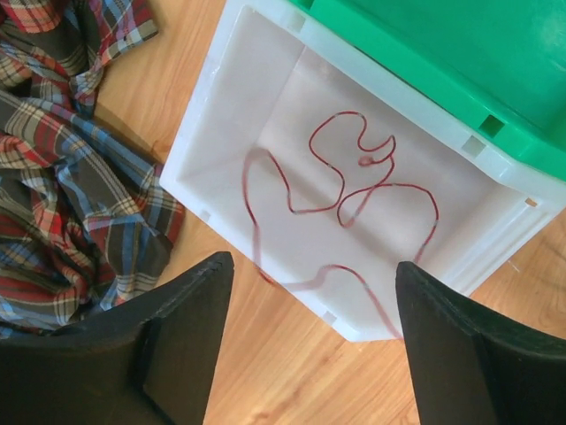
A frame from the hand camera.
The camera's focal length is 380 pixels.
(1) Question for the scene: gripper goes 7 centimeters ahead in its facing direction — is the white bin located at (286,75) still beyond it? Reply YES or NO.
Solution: YES.
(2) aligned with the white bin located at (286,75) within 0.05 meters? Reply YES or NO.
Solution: YES.
